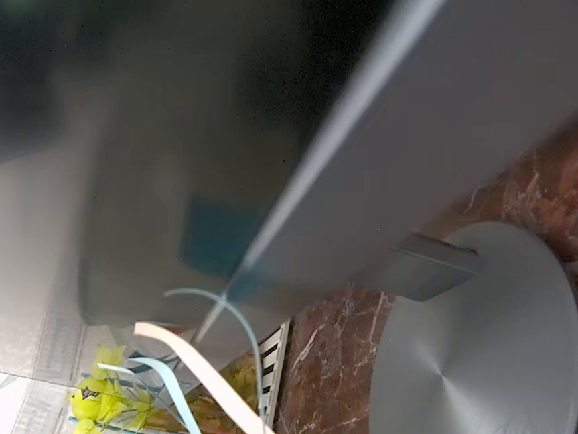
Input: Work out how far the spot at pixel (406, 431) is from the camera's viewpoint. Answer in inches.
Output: 12.3 in
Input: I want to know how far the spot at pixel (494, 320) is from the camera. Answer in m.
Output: 0.266 m
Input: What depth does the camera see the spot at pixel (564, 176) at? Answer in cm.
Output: 27.3 cm
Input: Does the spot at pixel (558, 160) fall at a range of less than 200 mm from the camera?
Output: no
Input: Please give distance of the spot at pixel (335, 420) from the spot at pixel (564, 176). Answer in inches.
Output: 12.0 in
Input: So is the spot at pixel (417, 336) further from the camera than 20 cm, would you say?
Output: yes
